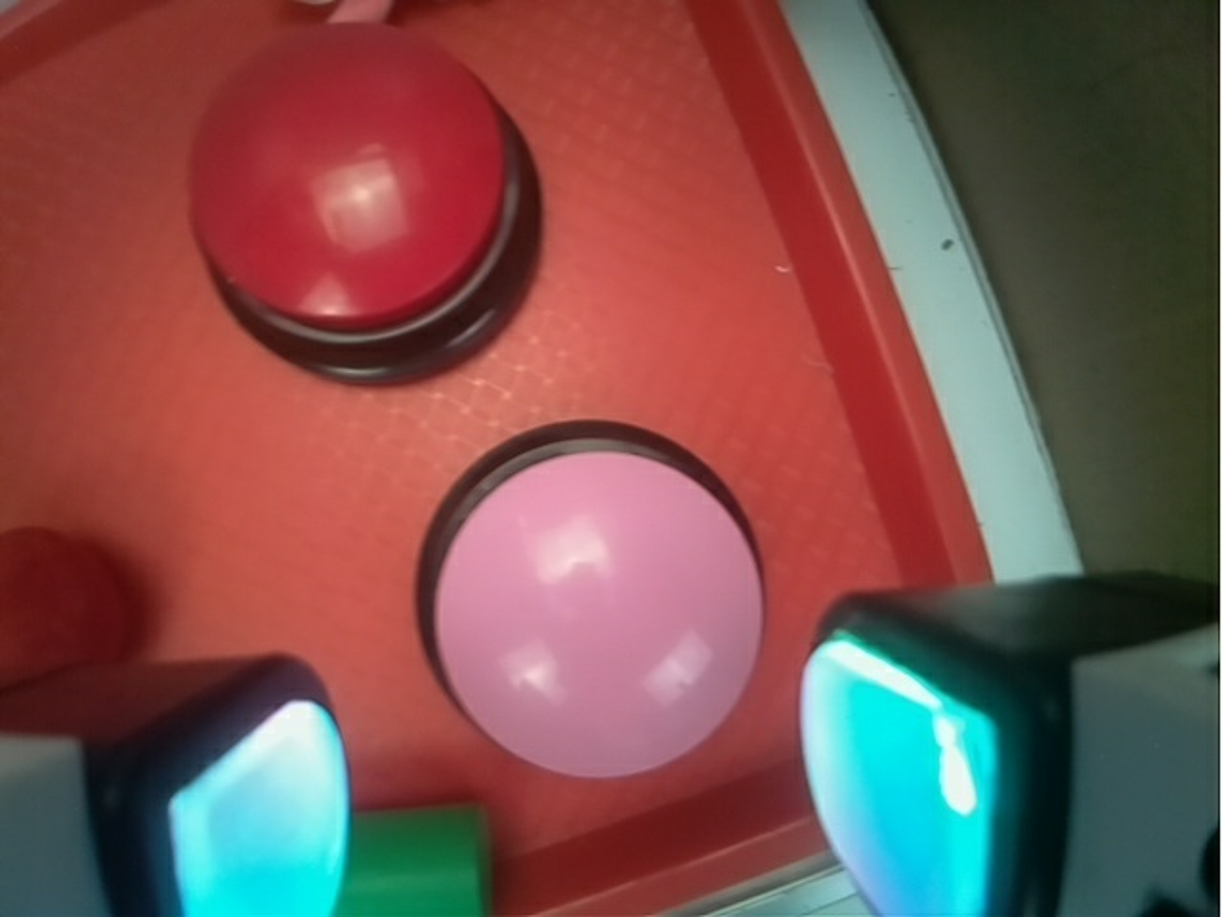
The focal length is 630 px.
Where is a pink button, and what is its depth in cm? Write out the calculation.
Pixel: (594, 606)
Edges: (577, 777), (604, 422)
Size in the image = √((604 - 577)² + (777 - 422)²) = 356 px
True size ≈ 8.0 cm
Depth = focal length × true size / size in the image = 630 × 8.0 / 356 = 14.2 cm
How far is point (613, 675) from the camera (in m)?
0.133
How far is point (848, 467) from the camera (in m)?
0.175
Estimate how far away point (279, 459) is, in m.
0.167
